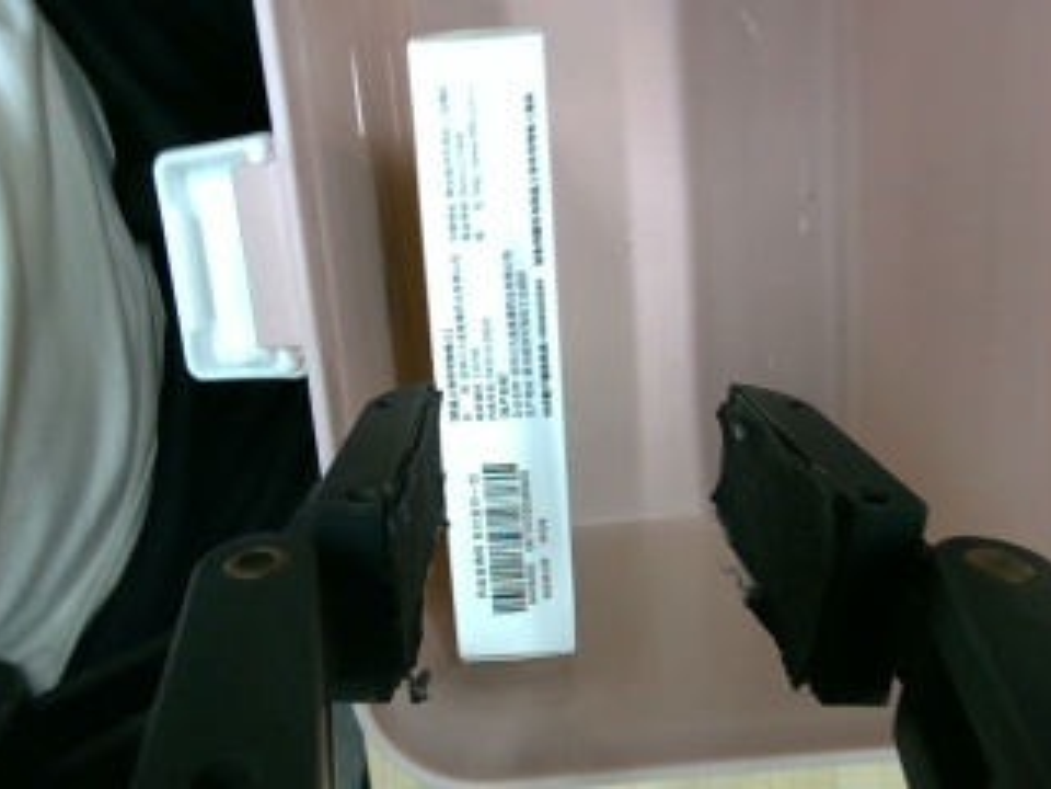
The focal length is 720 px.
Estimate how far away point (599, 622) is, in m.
0.196
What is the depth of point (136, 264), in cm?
27.0
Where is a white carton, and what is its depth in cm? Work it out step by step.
Position in the image: (494, 330)
Edges: (430, 349), (558, 342)
Span in pixels = √((558 - 430)² + (349 - 342)²) = 128 px
Real span ≈ 2.8 cm
Distance from the camera = focal length · real span / span in pixels = 720 · 2.8 / 128 = 15.7 cm
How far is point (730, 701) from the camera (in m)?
0.158
